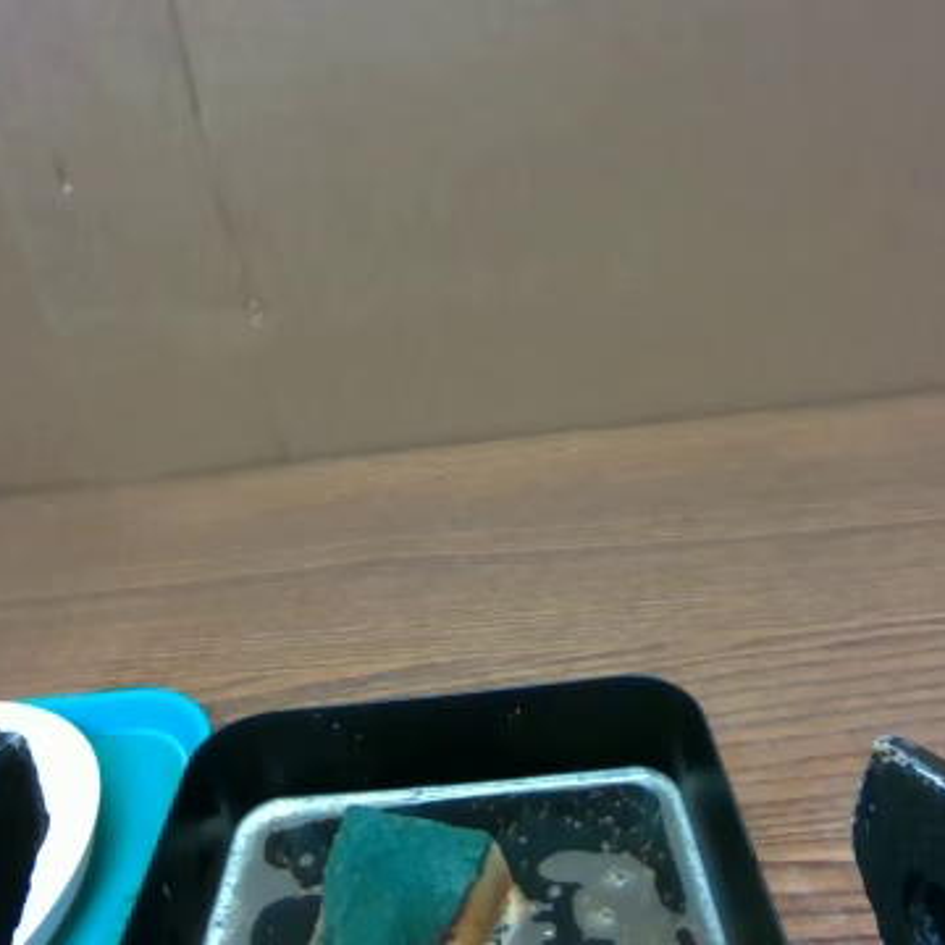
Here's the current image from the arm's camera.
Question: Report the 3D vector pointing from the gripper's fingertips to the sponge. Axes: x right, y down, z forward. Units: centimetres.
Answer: (-0.8, 9.2, 16.6)

